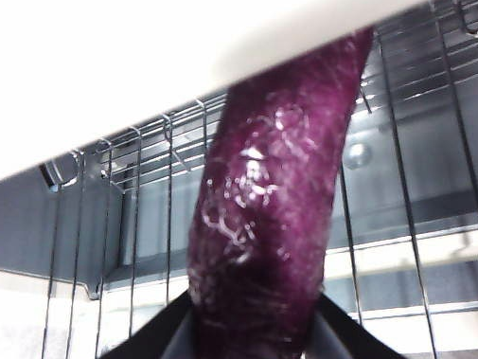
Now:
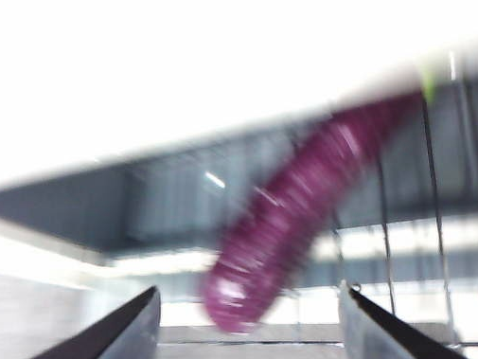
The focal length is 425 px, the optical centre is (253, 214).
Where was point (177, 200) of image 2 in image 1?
[170, 216]
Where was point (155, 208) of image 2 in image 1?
[147, 227]
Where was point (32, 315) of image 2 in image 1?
[33, 351]
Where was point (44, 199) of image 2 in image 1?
[12, 230]
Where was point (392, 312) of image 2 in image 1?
[433, 335]
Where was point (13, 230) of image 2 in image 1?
out of view
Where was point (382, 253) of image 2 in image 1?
[415, 267]
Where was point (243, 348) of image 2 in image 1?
out of view
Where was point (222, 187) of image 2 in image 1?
hidden
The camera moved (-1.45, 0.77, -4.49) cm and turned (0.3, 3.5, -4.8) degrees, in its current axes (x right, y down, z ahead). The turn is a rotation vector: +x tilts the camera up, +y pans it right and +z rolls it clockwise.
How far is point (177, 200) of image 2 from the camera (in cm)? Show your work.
In image 1: (170, 216)
Lens distortion: small
With the camera's turn undone = (170, 216) rotated by (-0.3, -3.5, 4.8) degrees = (143, 210)
Disparity in x = 143 - 177 = -34 px
Pixels from centre = 143 - 253 = -110 px
Depth = (focal length · move right - pixels from centre · move ahead) / disparity = (425 · (-1.45) - (-110) · (-4.49)) / (-34) = (-616.25 - 493.9) / (-34) = -1110.15 / (-34) = 32.7 cm
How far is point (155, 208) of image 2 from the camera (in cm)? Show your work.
In image 1: (147, 227)
Lens distortion: small
With the camera's turn undone = (147, 227) rotated by (-0.3, -3.5, 4.8) degrees = (118, 219)
Disparity in x = 118 - 155 = -37 px
Pixels from centre = 118 - 253 = -135 px
Depth = (focal length · move right - pixels from centre · move ahead) / disparity = (425 · (-1.45) - (-135) · (-4.49)) / (-37) = (-616.25 - 606.15) / (-37) = -1222.4 / (-37) = 33.0 cm
